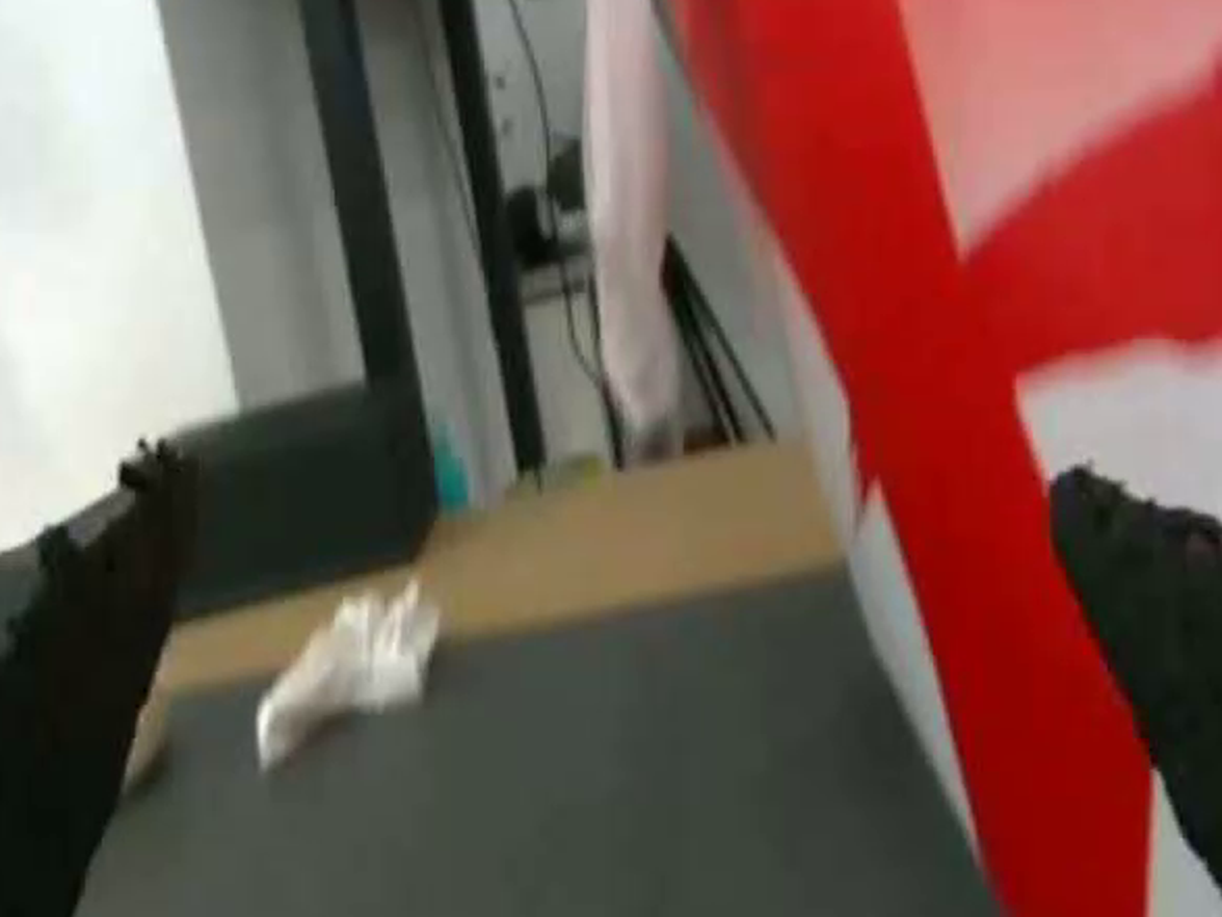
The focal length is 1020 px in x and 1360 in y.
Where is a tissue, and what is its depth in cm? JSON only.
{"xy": [352, 672], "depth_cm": 51.0}
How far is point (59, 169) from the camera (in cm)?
86.4
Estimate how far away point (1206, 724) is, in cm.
9.6
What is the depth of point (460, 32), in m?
1.423
